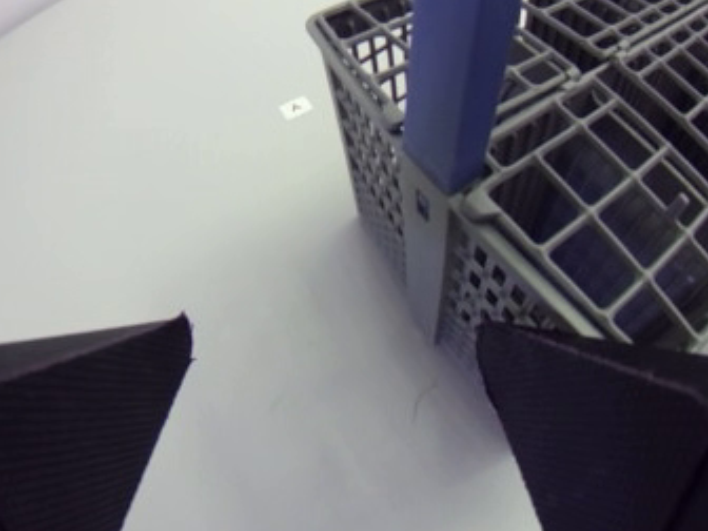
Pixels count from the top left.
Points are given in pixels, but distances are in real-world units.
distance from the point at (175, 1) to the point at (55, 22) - 16.6 centimeters
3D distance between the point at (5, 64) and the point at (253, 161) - 36.5 centimeters
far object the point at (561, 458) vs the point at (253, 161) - the point at (253, 161)
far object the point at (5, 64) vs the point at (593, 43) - the point at (5, 64)
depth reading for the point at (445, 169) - 9.9 centimeters
